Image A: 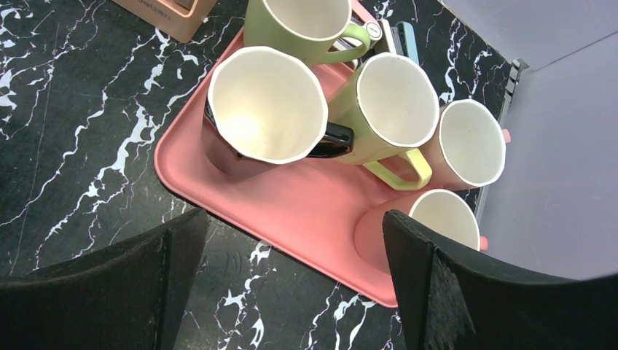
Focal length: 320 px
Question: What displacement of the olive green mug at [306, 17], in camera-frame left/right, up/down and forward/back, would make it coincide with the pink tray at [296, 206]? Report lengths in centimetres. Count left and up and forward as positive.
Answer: (+0.9, -18.6, +1.7)

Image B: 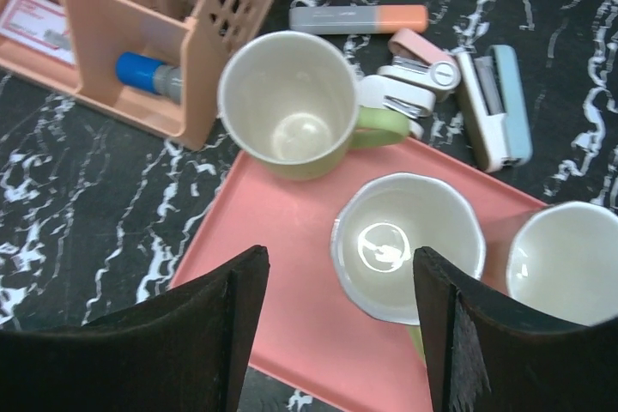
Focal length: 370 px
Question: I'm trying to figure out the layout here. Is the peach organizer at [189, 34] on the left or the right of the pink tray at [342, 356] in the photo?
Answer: left

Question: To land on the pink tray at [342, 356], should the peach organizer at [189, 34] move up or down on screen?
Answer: down

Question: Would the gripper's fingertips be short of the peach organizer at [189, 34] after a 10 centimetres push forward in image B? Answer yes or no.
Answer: Yes

